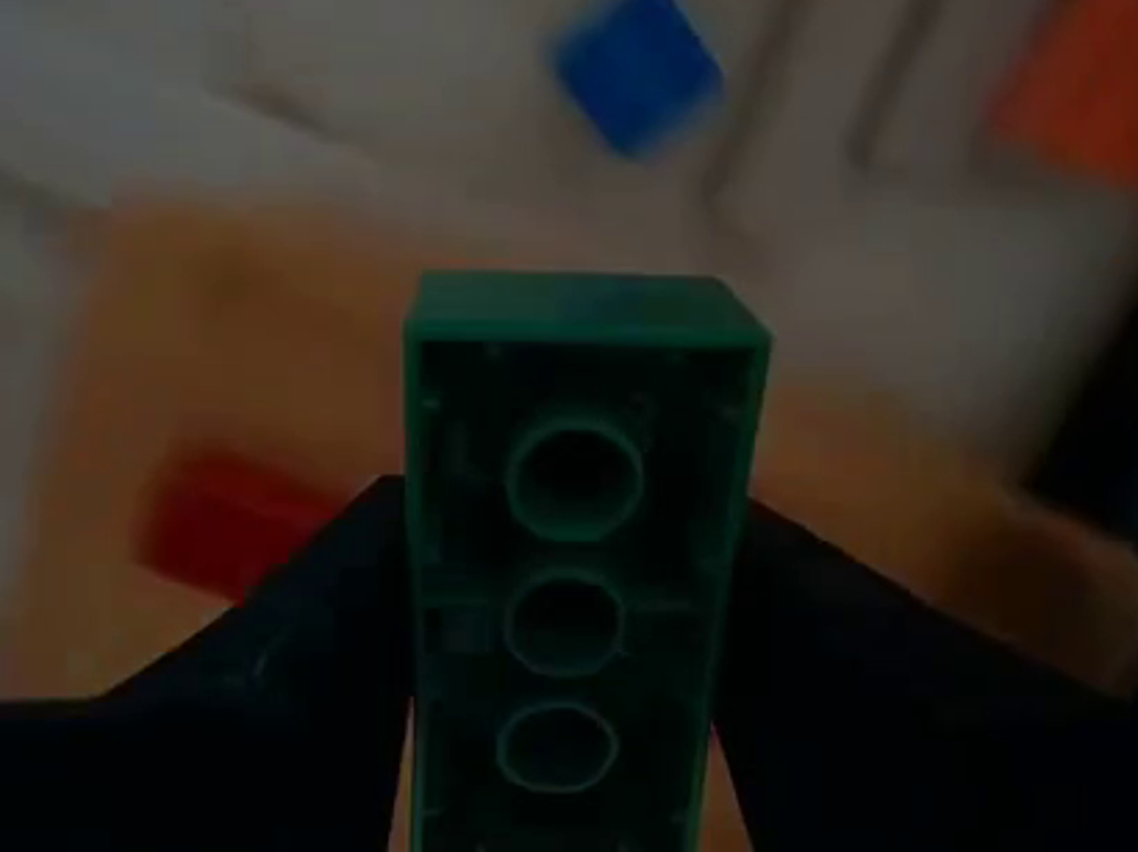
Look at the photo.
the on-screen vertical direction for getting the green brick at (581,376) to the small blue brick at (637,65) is up
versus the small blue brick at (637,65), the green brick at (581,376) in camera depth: closer
